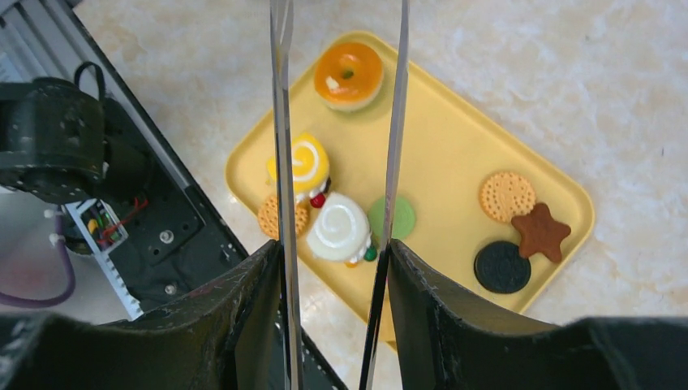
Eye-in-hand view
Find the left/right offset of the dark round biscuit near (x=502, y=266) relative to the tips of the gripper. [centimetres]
14.3 cm to the right.
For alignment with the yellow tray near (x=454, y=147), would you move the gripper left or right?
Right!
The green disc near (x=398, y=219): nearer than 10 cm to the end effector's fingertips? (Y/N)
N
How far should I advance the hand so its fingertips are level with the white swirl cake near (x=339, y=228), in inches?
3.9 in or so.
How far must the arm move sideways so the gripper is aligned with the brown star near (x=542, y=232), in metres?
Close to 0.175 m to the right.
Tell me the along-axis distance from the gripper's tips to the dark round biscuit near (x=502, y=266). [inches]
That'd be 2.7 in.
